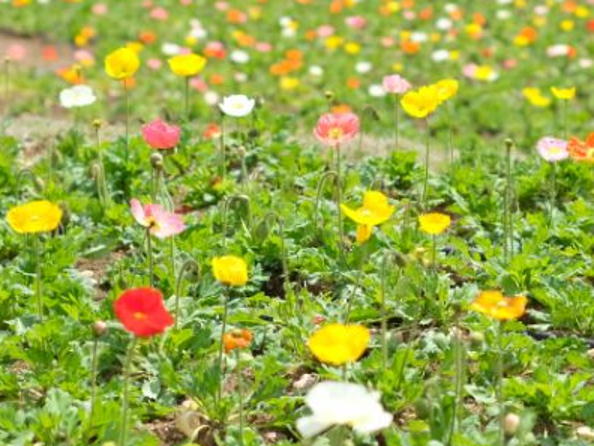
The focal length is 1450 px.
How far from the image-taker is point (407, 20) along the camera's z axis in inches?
478

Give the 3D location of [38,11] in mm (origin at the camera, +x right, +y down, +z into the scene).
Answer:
(-2325, -1899, 13135)

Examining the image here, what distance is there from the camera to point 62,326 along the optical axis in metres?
3.96

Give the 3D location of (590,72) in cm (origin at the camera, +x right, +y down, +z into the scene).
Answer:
(208, -106, 1026)

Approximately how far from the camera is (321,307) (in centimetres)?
412

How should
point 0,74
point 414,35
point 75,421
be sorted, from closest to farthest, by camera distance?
point 75,421 → point 0,74 → point 414,35

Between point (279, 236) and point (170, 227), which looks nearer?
point (170, 227)

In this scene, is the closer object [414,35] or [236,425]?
[236,425]

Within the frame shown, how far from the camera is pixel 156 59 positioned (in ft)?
34.9

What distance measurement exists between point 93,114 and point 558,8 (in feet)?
19.0

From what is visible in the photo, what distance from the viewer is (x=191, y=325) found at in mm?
4046

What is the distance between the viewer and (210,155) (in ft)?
19.2

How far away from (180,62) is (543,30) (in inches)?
296

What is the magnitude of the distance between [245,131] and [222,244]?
1.73m

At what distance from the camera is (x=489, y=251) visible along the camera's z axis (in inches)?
179

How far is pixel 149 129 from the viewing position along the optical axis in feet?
14.1

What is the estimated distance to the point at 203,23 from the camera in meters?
12.2

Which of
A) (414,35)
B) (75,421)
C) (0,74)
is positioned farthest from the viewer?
(414,35)

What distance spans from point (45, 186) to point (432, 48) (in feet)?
19.8

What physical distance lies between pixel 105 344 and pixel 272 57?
21.8 feet

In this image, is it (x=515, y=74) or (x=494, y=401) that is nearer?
(x=494, y=401)

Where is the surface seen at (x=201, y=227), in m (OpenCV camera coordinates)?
(-0.30, 0.01, 4.62)

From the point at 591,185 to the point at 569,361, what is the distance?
5.95 ft
